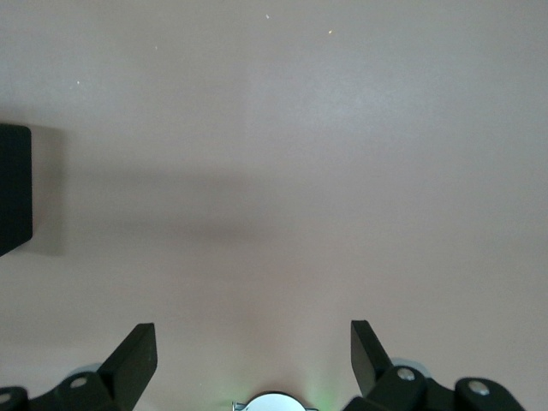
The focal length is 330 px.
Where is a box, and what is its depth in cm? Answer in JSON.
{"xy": [13, 190], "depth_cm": 57.5}
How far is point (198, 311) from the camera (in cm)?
68.5
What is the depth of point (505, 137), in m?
0.584
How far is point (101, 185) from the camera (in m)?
0.631
